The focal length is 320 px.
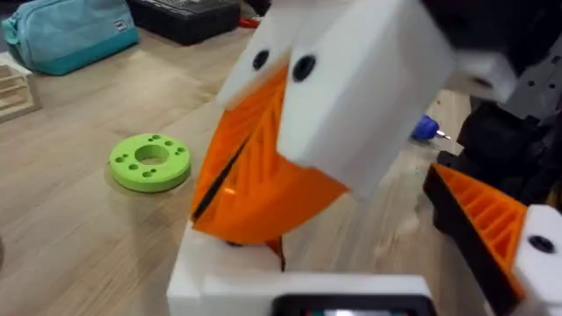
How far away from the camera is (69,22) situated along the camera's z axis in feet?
1.635

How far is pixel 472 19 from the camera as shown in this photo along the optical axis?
104 mm

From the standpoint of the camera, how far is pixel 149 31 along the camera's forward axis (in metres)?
0.706

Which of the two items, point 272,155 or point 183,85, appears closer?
point 272,155

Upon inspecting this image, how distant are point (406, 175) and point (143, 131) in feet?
1.282

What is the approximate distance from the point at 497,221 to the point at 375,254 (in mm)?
273

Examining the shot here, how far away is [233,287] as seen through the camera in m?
0.095

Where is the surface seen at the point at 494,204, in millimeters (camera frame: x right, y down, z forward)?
(74, 15, 109)

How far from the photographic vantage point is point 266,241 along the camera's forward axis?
12.0cm

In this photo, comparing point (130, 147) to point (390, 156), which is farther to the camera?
point (130, 147)

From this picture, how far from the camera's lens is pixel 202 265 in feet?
0.352

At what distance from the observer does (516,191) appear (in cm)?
37.7

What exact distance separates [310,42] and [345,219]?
30.2 cm

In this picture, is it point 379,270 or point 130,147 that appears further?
point 130,147

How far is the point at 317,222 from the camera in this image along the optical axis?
0.378 m

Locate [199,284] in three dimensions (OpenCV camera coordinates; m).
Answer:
(-0.025, 0.039, 0.100)

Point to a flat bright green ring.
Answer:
(150, 161)

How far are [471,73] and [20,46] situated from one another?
1.846 feet
